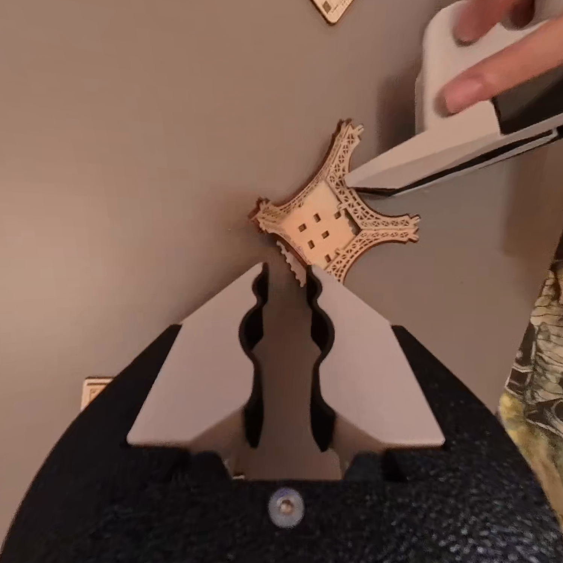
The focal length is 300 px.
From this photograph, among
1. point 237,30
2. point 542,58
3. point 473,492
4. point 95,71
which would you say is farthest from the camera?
point 237,30

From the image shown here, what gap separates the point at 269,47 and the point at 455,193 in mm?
153

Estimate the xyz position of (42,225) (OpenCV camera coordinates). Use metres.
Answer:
(-0.098, -0.022, 0.130)

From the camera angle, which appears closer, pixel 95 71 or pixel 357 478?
pixel 357 478

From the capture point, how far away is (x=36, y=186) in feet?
0.421

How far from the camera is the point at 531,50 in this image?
10.9 centimetres

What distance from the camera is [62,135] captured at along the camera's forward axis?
13.0cm

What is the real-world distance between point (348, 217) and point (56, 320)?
15.4 cm

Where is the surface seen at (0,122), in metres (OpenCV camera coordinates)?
(-0.106, -0.059, 0.123)

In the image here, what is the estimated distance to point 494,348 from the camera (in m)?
0.253

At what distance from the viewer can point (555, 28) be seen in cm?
10.5

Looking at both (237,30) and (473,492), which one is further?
(237,30)

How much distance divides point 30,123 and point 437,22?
0.551 feet

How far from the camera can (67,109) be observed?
13.0 centimetres

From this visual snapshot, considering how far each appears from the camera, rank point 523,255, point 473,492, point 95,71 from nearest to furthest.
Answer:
1. point 473,492
2. point 95,71
3. point 523,255

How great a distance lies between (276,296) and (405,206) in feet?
0.349

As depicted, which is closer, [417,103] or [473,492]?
[473,492]

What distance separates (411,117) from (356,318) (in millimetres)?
162

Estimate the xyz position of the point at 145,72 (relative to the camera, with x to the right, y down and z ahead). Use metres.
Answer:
(-0.058, -0.089, 0.140)

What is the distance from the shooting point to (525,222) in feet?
0.826

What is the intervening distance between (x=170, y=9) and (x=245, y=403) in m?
0.168

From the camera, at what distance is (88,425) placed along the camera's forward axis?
6.6 centimetres

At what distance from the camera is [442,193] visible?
0.698ft
